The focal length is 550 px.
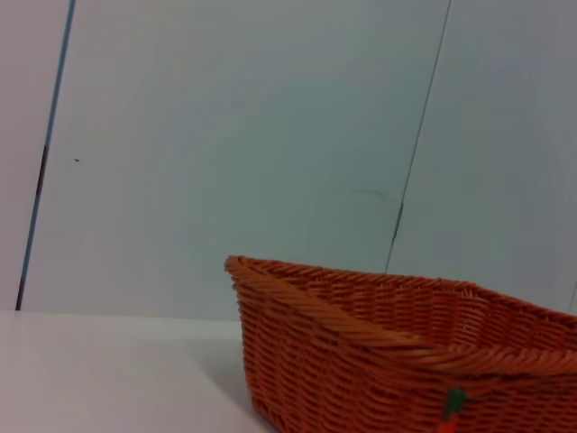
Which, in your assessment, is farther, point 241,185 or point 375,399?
point 241,185

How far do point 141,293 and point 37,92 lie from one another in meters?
0.20

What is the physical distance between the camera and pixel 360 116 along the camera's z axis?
564mm

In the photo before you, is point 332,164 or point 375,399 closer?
point 375,399

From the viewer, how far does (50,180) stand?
0.46m

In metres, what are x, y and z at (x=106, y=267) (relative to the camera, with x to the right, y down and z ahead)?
(-0.158, 0.044, 0.495)

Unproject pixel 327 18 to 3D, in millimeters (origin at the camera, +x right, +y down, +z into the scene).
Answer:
(44, -195, 537)

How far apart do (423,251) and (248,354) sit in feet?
1.08

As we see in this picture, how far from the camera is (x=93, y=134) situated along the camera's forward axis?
462mm

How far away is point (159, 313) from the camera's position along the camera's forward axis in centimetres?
53.1

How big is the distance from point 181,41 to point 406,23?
23.4 centimetres

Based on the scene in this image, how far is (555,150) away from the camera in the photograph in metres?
0.70

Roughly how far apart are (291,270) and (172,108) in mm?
179

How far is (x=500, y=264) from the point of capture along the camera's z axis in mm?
706

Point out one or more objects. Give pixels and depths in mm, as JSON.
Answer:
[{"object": "pale panelled wall", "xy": [271, 135], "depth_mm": 527}]

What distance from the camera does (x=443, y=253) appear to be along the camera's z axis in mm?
657

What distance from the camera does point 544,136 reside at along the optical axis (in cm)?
67.9

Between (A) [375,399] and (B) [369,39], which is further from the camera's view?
(B) [369,39]
